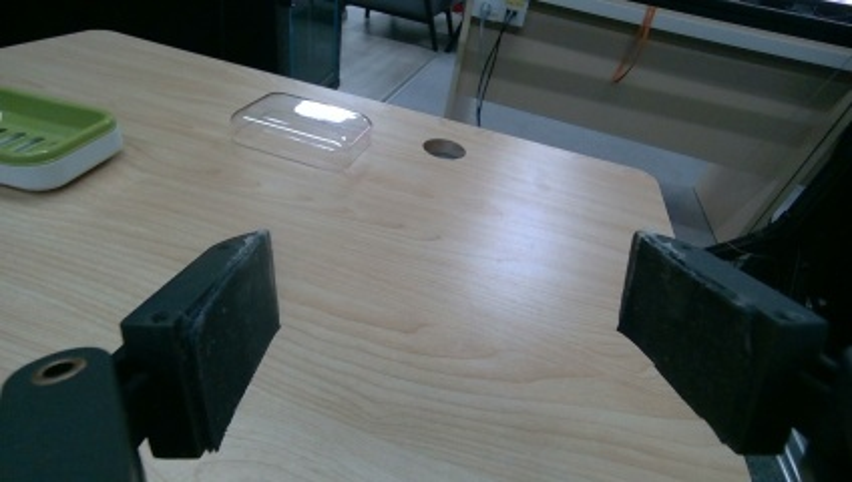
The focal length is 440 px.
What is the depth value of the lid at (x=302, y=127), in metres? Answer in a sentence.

Relative to the camera, the lid at (x=302, y=127) sits at a depth of 0.434 m.

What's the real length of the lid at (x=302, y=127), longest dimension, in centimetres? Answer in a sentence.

The true length of the lid at (x=302, y=127), not its pixel size, is 13.7 cm.

